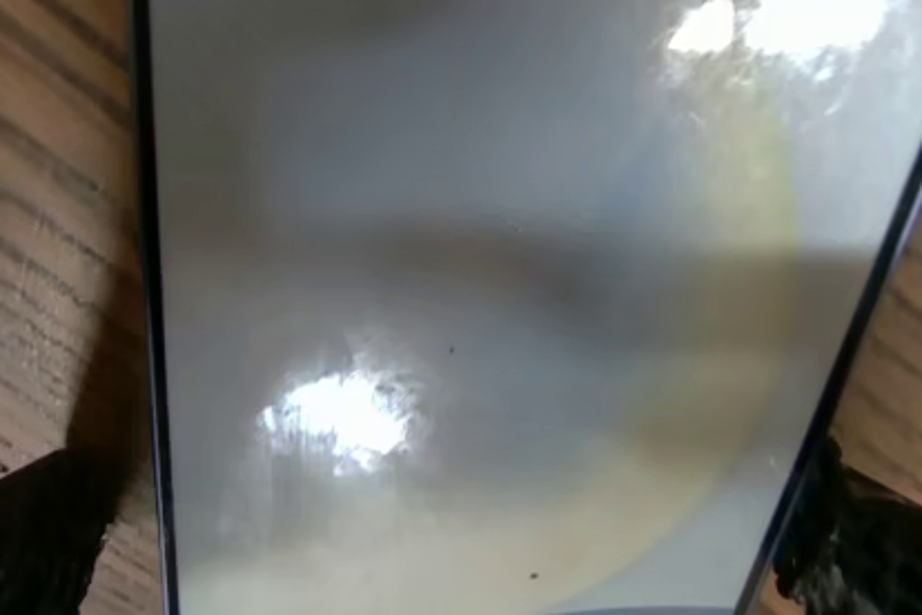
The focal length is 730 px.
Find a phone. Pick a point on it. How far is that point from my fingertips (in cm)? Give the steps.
Where the fingertips would meet: at (444, 493), depth ~ 9.5 cm
Phone: at (555, 70), depth ~ 7.2 cm
Ahead = object depth - fingertip depth = 7.2 - 9.5 = -2.3 cm
Right of the fingertips ~ 1.1 cm
Down from the fingertips ~ -5.0 cm
Total distance = sqrt(ahead**2 + right**2 + down**2) = sqrt((-2.3)**2 + 1.1**2 + (-5.0)**2) = 5.6 cm
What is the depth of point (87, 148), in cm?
7.8
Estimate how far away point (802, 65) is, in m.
0.071
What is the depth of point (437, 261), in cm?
8.0
